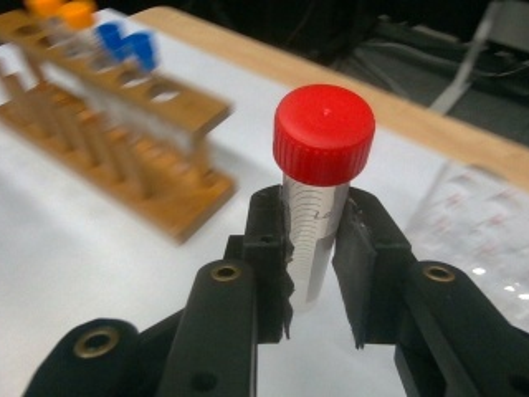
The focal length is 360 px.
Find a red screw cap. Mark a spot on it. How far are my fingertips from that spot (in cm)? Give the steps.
Where the fingertips would meet: at (303, 219), depth: about 11.2 cm
Red screw cap: at (323, 123), depth: about 6.5 cm
Ahead = object depth - fingertip depth = 6.5 - 11.2 = -4.7 cm
Right of the fingertips: about 0.0 cm
Down from the fingertips: about -2.0 cm
Distance = sqrt(ahead^2 + right^2 + down^2) = sqrt((-4.7)^2 + 0.0^2 + (-2.0)^2) = 5.1 cm
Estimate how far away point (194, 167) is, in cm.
26.9
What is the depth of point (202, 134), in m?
0.224
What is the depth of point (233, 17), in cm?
146.8
